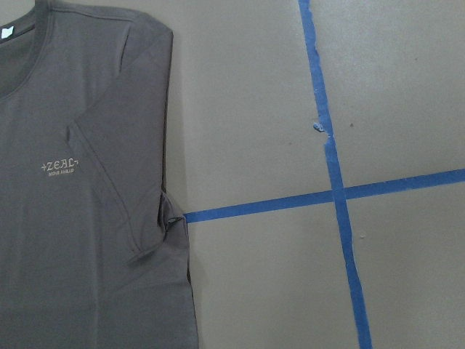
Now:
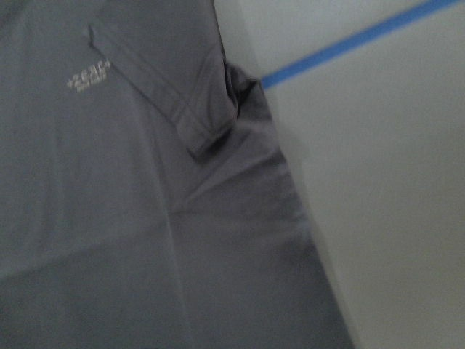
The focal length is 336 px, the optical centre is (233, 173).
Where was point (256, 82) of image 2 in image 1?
[181, 218]
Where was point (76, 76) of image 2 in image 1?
[50, 163]
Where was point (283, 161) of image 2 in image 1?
[188, 287]
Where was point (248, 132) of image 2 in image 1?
[168, 256]
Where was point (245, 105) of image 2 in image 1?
[170, 232]
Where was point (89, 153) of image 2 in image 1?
[47, 231]
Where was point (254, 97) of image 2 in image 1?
[178, 228]
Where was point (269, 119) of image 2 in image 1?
[185, 249]
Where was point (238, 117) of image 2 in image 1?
[164, 240]
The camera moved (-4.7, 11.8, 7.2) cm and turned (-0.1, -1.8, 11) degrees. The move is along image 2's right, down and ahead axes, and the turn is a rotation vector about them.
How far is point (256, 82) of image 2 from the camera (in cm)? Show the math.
Same point in image 1: (181, 218)
Lens distortion: small
Without the rotation = (181, 218) rotated by (0.1, 1.8, -11) degrees = (201, 225)
Shift in y = 225 - 82 = 143 px
Pixels from centre = 225 - 173 = 52 px
Depth = (focal length × move down - pixels from centre × move ahead) / shift = (336 × 11.8 - 52 × 7.2) / 143 = (3964.8 - 374.4) / 143 = 3590.4 / 143 = 25.1 cm
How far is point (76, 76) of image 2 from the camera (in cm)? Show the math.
Same point in image 1: (50, 163)
Lens distortion: small
Without the rotation = (50, 163) rotated by (0.1, 1.8, -11) degrees = (65, 196)
Shift in y = 196 - 76 = 120 px
Pixels from centre = 196 - 173 = 23 px
Depth = (focal length × move down - pixels from centre × move ahead) / shift = (336 × 11.8 - 23 × 7.2) / 120 = (3964.8 - 165.6) / 120 = 3799.2 / 120 = 31.7 cm
